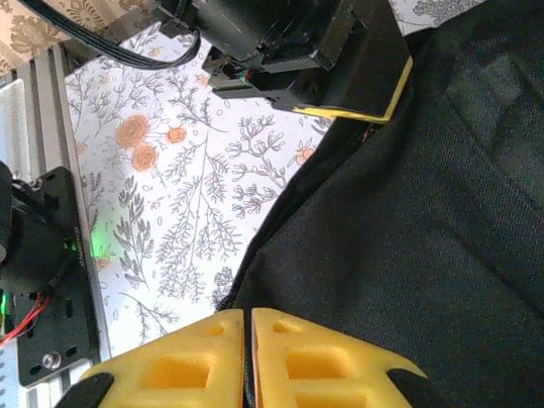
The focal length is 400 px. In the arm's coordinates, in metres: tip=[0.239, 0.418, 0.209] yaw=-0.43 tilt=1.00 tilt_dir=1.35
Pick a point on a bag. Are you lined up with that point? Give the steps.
Bag: pixel (422, 237)
Where the gripper would land if lowered vertically: (337, 373)
Offset right in the picture ≈ 0.057 m
Offset up in the picture ≈ 0.051 m
Picture right, in the arm's axes = (cos(yaw), sin(yaw)) = (cos(-0.43), sin(-0.43)) = (0.909, -0.417)
Picture up, in the arm's axes = (-sin(yaw), cos(yaw)) = (0.417, 0.909)
Move = offset right · picture right + offset up · picture up = 0.057 · (0.909, -0.417) + 0.051 · (0.417, 0.909) = (0.073, 0.023) m
Target = tip + move = (0.239, 0.418) + (0.073, 0.023) = (0.312, 0.441) m
Distance to move = √(0.073² + 0.023²) = 0.077 m
Lined up (within 0.02 m)? 0.077 ≥ 0.02, so no
